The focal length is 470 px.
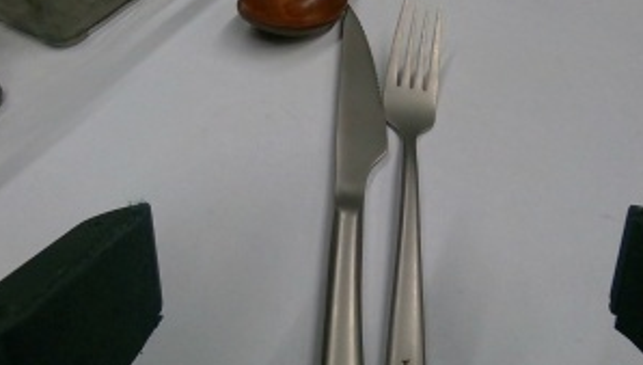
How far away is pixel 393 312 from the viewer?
14.6cm

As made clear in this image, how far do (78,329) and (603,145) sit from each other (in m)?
0.210

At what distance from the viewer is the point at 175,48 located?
0.218m

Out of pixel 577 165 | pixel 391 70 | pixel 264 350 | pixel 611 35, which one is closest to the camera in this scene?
pixel 264 350

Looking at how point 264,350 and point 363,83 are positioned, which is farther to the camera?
point 363,83

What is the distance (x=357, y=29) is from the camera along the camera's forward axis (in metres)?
0.231

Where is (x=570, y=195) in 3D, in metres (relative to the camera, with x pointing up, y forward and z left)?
(-0.005, 0.182, -0.100)

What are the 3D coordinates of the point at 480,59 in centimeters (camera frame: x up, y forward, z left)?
(6.1, 23.1, -7.9)

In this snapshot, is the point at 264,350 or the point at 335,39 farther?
the point at 335,39

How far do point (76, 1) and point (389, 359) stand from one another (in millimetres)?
193

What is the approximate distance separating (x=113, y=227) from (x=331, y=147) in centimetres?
11.8

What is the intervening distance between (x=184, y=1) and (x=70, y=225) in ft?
0.440

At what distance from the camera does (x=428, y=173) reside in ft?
0.602

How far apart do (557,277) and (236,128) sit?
5.23 inches

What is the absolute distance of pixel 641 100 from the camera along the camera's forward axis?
0.221 metres

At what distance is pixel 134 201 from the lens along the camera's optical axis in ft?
0.549

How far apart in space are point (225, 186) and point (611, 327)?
0.141m

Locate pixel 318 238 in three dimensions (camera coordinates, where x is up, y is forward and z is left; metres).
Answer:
(-0.019, 0.163, 0.001)

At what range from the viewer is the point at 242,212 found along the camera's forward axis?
16.7 cm

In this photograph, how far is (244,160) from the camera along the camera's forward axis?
18.2cm

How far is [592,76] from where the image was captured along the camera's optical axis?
9.01 inches

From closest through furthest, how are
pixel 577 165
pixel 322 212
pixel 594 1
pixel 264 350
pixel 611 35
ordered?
pixel 264 350, pixel 322 212, pixel 577 165, pixel 611 35, pixel 594 1

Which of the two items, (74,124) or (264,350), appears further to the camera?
(74,124)
